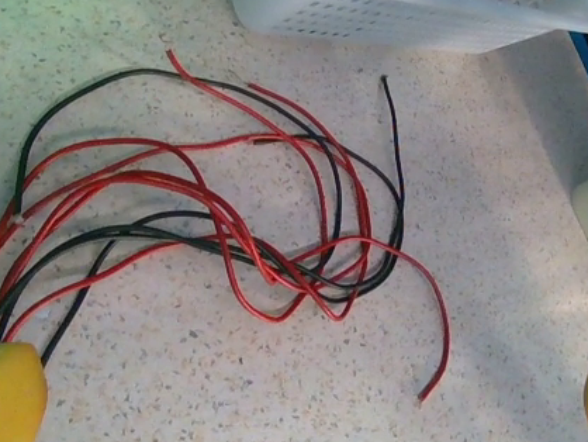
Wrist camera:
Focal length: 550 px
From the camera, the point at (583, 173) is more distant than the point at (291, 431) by 26.5 cm.
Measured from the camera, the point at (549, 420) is 40.7 cm away.
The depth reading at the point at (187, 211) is 27.5 cm.
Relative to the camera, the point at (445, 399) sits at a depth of 35.9 cm.
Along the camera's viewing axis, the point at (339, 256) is 34.9 cm out.
